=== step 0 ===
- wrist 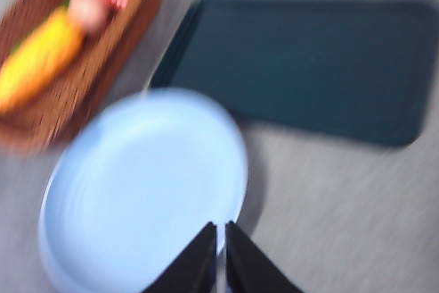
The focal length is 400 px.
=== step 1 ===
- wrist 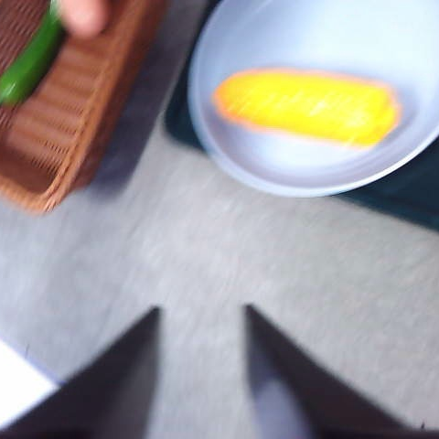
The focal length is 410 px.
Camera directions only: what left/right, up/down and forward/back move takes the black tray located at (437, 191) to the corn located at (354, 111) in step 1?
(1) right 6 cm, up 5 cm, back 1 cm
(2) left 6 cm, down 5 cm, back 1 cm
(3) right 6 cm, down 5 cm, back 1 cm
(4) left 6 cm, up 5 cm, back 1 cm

(4)

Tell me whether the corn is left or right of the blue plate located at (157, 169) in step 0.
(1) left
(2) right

(1)

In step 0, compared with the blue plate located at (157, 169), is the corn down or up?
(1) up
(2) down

(1)

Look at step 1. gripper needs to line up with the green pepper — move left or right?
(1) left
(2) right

(1)

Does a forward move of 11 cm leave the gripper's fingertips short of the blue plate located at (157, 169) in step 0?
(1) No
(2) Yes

(2)

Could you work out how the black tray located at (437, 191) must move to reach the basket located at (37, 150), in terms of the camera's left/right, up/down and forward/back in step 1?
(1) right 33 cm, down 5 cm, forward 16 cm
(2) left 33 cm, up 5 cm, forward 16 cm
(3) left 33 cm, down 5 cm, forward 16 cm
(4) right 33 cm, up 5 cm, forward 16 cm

(2)

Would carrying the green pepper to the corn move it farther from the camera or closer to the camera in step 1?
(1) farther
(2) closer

(2)

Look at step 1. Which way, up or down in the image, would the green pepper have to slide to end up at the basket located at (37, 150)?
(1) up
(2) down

(2)

